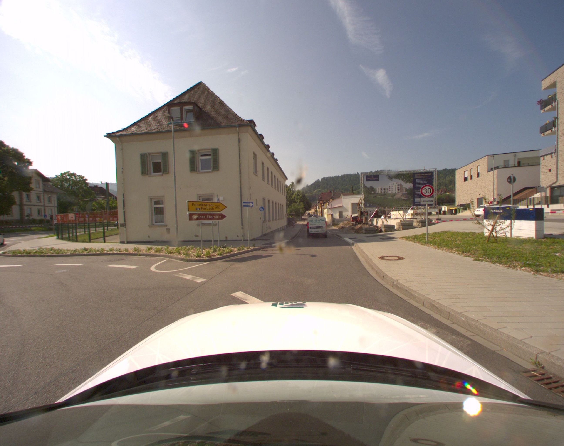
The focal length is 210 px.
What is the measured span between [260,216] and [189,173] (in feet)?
22.1

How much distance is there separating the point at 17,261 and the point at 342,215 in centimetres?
5639

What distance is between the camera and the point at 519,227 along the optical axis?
27.8ft

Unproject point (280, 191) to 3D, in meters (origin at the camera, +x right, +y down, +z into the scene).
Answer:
(-0.87, -4.76, 33.23)

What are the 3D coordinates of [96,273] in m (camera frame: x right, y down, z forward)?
(-6.09, 1.65, 6.77)

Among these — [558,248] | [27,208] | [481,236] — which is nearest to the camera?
[558,248]

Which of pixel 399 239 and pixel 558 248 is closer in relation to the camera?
pixel 558 248

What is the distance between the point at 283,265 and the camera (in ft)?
23.7

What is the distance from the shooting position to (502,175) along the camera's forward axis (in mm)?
37514

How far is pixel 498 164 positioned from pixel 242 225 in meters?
50.9

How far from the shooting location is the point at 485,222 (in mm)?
8113

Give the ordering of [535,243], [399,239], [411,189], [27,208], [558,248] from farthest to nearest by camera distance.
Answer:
[27,208], [411,189], [399,239], [535,243], [558,248]

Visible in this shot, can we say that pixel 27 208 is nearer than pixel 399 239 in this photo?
No

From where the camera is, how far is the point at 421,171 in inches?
752

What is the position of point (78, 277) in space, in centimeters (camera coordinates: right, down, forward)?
(-628, 166, 640)

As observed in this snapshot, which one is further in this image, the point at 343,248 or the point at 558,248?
the point at 343,248

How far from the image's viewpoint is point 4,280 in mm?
6348

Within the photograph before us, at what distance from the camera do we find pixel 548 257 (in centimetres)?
525

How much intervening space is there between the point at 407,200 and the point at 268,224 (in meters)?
13.7

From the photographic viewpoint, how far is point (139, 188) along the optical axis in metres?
17.1

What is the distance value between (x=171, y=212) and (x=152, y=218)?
1838 millimetres

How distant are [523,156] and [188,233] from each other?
57284mm

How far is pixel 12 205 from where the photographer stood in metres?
41.8
